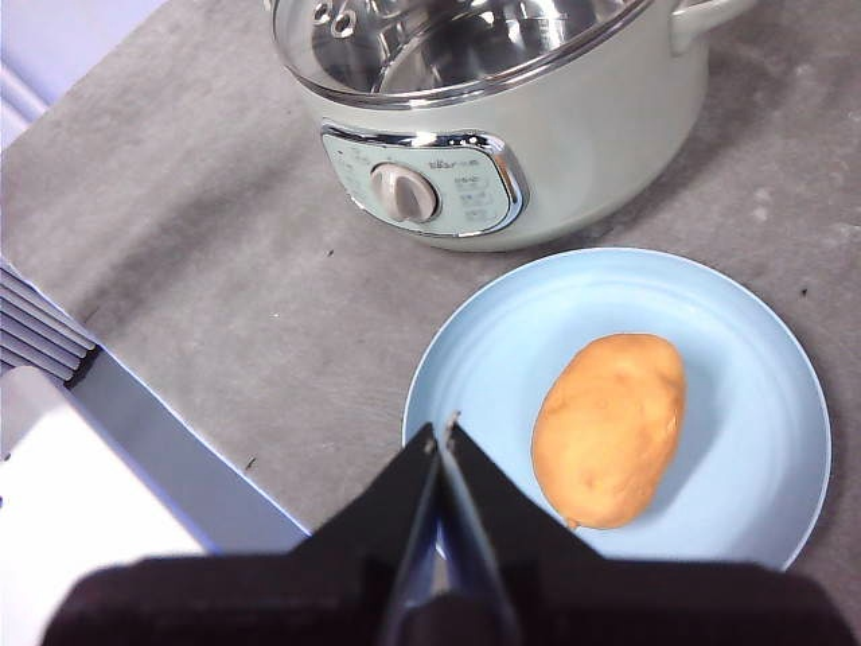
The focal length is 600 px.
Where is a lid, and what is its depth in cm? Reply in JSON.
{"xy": [363, 53], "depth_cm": 36.2}
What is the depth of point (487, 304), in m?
0.359
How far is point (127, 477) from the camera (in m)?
0.426
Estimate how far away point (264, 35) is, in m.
0.629
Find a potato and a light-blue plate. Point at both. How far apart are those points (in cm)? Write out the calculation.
Potato: pixel (608, 424), depth ≈ 25.9 cm
Light-blue plate: pixel (740, 497), depth ≈ 28.1 cm
Difference in the image plane ≈ 7.6 cm
Depth difference = 28.1 - 25.9 = 2.2 cm
Distance = sqrt(difference in the image plane^2 + depth difference^2) = sqrt(7.6^2 + 2.2^2) = 7.9 cm
